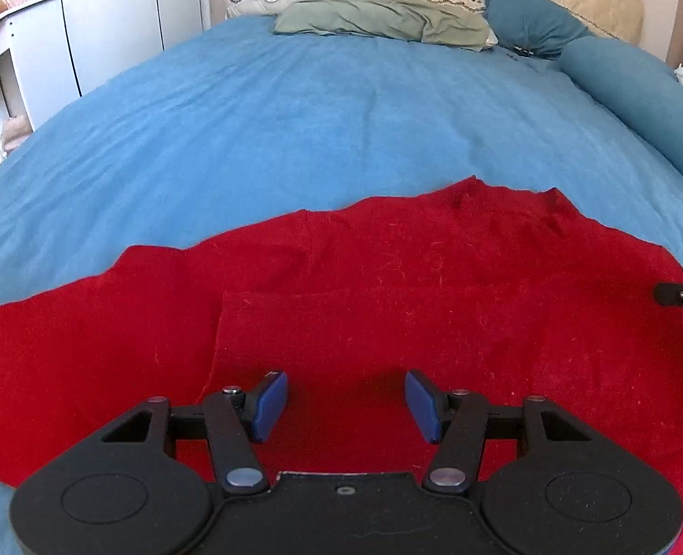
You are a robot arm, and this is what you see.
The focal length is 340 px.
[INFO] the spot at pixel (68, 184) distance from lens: 25.3 centimetres
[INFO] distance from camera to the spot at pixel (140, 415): 8.0 centimetres
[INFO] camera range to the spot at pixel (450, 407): 9.7 centimetres
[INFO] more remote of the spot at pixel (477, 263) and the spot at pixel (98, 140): the spot at pixel (98, 140)
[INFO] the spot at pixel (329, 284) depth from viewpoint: 17.8 centimetres
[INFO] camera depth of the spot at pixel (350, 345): 15.3 centimetres
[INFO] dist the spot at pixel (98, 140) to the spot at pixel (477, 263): 42.7 centimetres
